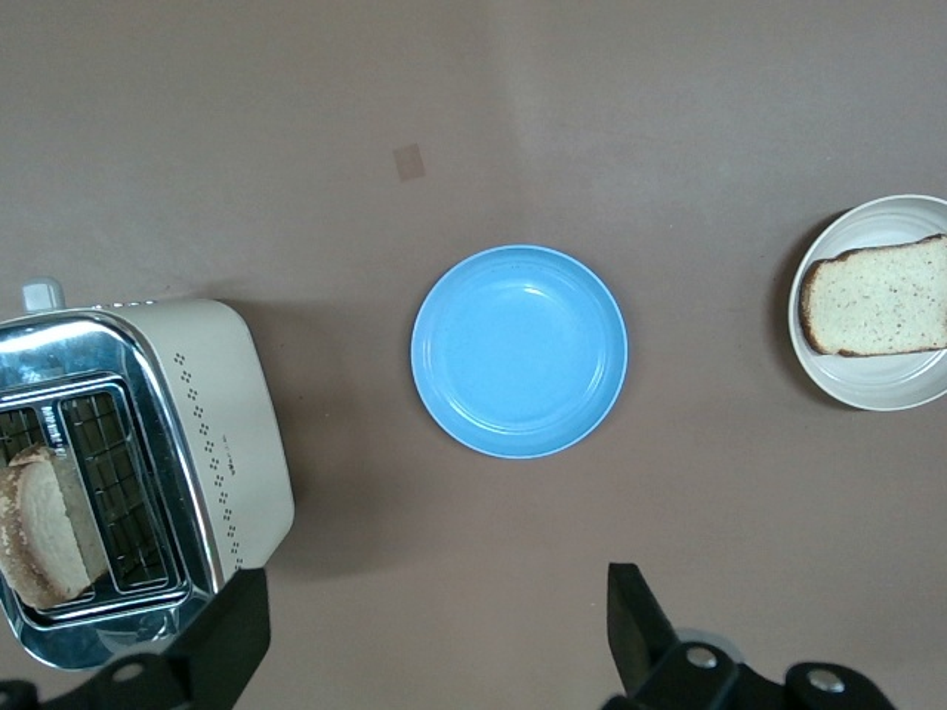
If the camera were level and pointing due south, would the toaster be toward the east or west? east
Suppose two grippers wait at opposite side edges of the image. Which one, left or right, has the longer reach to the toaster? right
